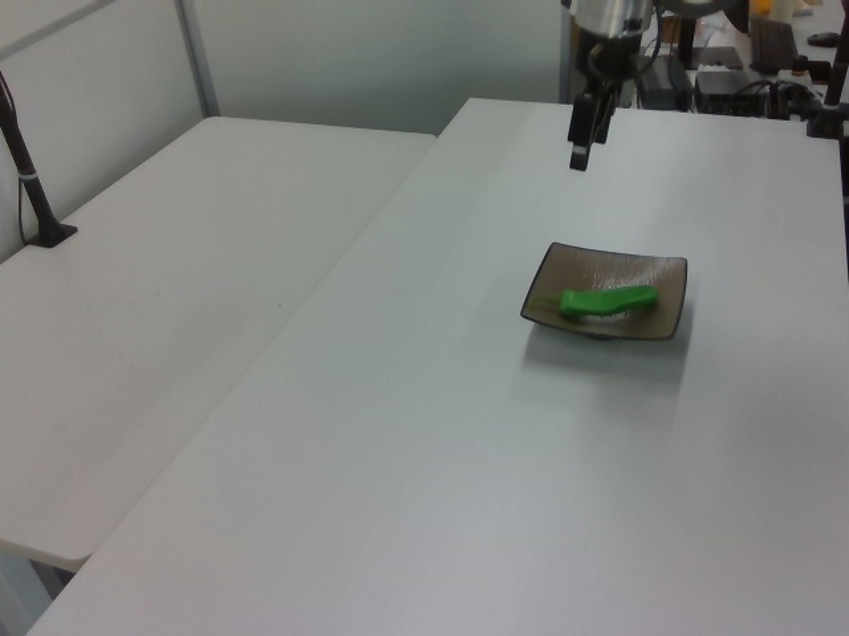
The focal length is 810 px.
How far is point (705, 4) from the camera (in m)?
0.81
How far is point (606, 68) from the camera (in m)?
0.96
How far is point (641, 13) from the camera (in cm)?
92.2
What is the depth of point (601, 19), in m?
0.93
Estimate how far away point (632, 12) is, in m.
0.92
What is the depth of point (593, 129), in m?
1.00
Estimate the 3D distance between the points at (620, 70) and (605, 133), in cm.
13.4
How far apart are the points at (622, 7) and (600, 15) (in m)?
0.03
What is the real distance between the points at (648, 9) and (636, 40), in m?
0.04
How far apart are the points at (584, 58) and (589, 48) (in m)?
0.01
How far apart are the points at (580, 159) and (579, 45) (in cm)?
13.6
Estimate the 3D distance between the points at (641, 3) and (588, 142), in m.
0.17
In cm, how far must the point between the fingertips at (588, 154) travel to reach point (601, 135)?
4.5
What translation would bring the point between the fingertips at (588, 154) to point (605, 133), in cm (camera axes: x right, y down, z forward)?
2.7, -3.3, 2.0
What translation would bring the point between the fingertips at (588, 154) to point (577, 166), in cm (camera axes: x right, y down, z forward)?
-2.3, 2.4, -4.5
